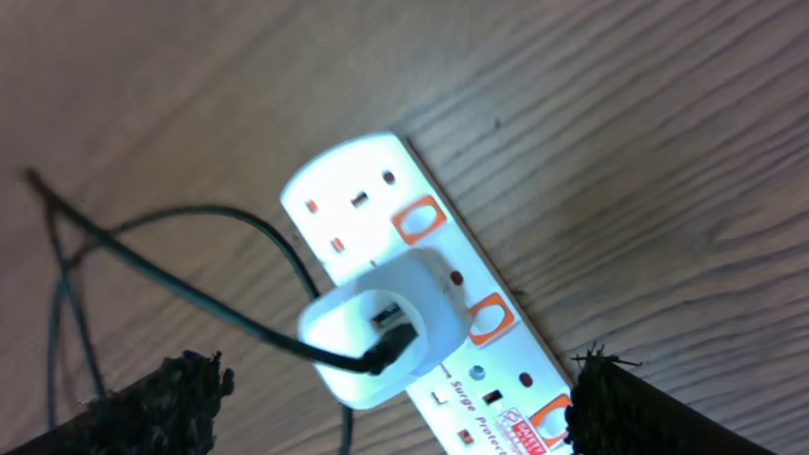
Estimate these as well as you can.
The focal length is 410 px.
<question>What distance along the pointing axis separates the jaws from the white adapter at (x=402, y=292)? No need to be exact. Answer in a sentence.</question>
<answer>The approach depth from the fingertips to the white adapter at (x=402, y=292) is about 59 mm.</answer>
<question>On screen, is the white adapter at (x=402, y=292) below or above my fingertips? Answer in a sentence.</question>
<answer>The white adapter at (x=402, y=292) appears above the fingertips in the picture.</answer>
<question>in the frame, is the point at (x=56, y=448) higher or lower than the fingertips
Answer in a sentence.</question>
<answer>In the frame, the point at (x=56, y=448) appears lower than the fingertips.</answer>
